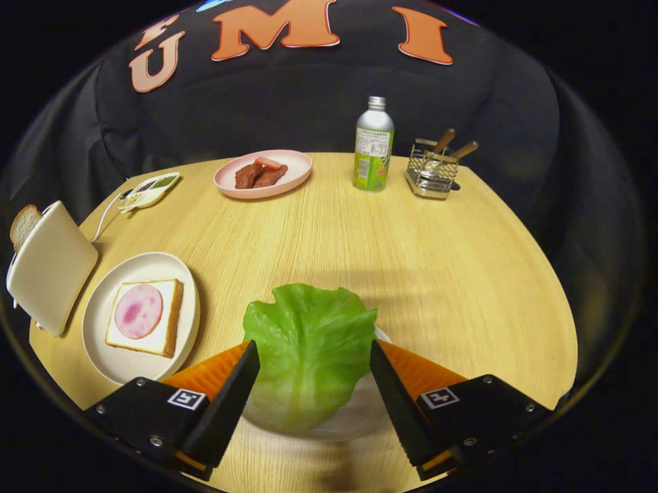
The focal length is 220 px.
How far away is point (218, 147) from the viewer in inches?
23.57

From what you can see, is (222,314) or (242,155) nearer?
(222,314)

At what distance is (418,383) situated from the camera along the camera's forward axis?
8.1 cm

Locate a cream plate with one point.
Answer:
(98, 322)

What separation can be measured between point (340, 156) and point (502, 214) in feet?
1.211

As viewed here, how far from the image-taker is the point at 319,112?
0.486 metres

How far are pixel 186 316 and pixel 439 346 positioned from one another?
25.4 centimetres

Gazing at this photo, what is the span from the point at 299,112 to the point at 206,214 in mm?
399

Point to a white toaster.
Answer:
[51,267]

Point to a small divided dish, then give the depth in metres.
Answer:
(149, 190), 0.399 metres

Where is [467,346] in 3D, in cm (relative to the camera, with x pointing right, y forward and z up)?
(14.0, 17.2, -11.1)

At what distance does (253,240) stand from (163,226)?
0.643ft

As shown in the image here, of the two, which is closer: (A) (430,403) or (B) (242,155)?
(A) (430,403)

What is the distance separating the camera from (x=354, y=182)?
14.49 inches

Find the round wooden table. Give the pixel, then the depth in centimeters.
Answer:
(454, 274), 23.9 centimeters

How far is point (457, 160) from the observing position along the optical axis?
284 millimetres

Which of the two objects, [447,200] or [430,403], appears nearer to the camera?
[430,403]

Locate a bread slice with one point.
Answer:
(173,316)

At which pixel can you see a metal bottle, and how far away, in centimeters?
(373, 144), 28.4 centimeters

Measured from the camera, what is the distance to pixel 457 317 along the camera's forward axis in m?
0.198

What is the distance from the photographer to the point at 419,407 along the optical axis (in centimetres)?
6.1

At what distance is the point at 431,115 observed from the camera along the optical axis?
1.457 feet

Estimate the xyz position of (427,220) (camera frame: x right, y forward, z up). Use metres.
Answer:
(0.146, 0.310, 0.046)
